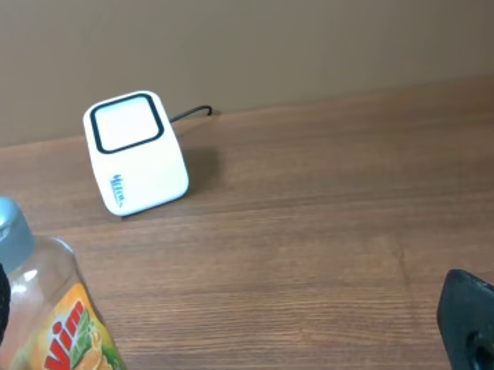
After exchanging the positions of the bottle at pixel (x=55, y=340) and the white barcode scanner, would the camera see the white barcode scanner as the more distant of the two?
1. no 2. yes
1
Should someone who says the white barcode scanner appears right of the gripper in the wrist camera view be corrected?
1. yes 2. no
1
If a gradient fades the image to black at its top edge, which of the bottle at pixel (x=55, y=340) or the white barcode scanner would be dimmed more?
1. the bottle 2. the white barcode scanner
2
